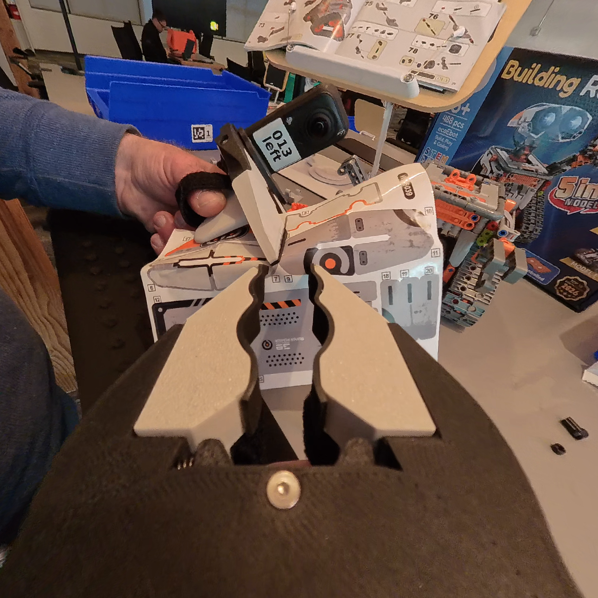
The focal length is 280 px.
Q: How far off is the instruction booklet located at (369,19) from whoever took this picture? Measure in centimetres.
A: I'd estimate 40.2 centimetres.
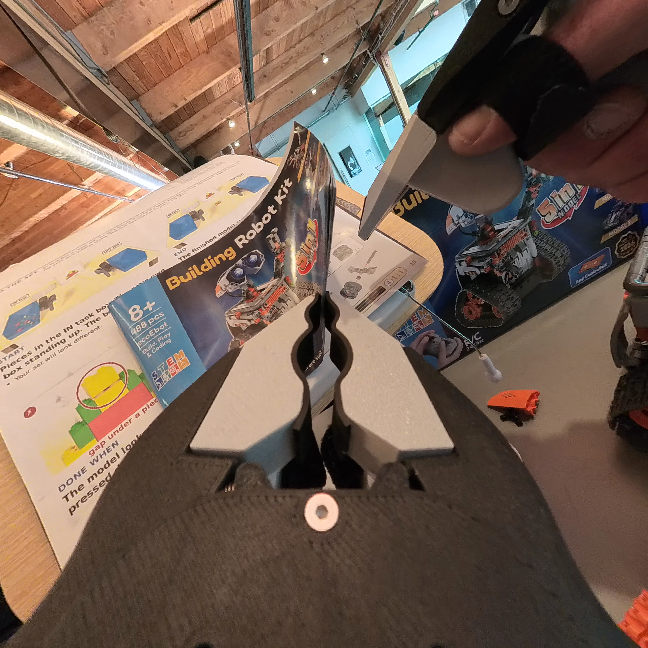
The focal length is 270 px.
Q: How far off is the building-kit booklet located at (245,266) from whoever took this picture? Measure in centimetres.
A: I'd estimate 18.8 centimetres.
